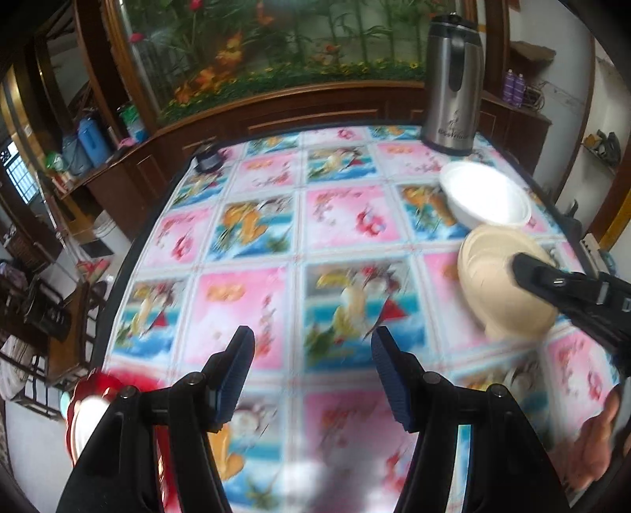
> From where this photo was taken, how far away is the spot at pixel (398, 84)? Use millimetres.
893 mm
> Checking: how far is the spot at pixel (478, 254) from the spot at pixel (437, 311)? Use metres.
0.097 m
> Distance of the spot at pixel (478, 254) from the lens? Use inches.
9.9 in
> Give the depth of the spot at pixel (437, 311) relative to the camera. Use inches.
9.2 in
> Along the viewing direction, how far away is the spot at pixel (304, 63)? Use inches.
34.7 in
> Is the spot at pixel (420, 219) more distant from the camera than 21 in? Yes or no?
no
